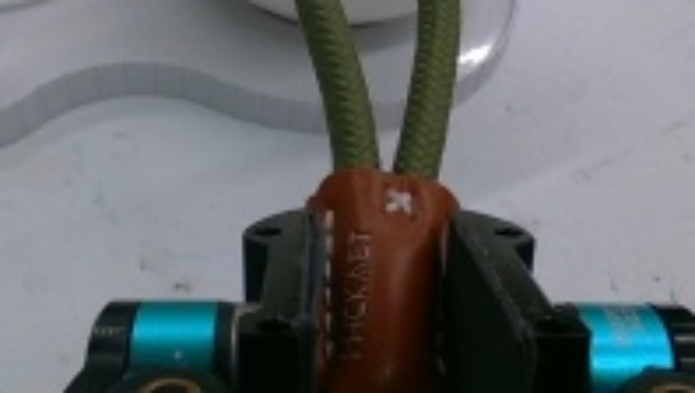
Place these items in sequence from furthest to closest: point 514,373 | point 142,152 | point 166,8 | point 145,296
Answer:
point 166,8, point 142,152, point 145,296, point 514,373

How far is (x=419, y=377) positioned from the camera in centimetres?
8.9

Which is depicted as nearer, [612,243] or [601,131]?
[612,243]

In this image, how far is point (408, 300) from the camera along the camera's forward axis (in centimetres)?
9.0

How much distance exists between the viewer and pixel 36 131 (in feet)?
0.872

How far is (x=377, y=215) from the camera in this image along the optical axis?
0.091 m

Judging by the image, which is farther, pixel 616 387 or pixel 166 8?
pixel 166 8

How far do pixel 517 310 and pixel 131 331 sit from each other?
0.040 metres

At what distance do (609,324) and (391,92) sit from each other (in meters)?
0.211

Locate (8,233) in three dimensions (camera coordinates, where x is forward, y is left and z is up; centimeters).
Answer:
(23.9, 10.9, -1.2)

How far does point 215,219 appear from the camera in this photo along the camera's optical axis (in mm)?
254

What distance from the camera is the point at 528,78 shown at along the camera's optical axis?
0.318 metres

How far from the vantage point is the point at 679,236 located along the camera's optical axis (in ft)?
0.913

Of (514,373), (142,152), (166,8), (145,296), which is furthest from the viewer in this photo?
(166,8)

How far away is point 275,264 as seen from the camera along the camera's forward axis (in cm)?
8.4

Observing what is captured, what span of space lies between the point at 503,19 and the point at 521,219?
0.093 metres

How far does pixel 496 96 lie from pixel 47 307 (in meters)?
0.187

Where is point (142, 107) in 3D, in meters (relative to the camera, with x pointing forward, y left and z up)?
(0.279, 0.076, 0.033)

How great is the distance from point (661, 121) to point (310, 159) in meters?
0.146

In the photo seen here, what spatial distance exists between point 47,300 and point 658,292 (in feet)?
0.656

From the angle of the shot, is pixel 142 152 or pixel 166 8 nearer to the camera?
pixel 142 152

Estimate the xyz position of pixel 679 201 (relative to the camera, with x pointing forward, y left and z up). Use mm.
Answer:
(289, -122, -2)

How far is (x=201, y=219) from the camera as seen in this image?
25.3 centimetres
